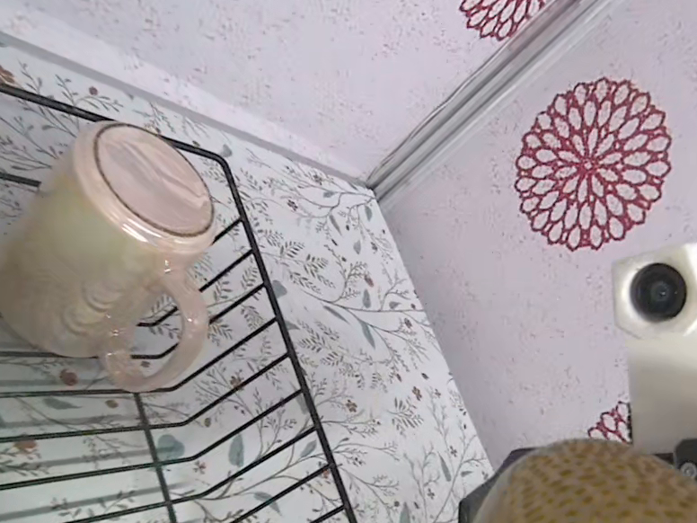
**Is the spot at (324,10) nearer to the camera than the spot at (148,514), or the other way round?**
The spot at (148,514).

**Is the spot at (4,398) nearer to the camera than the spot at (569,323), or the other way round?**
The spot at (4,398).

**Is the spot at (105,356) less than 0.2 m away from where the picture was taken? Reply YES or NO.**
NO.

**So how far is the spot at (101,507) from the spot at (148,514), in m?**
0.029 m.

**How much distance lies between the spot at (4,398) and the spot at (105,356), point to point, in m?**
0.057 m.

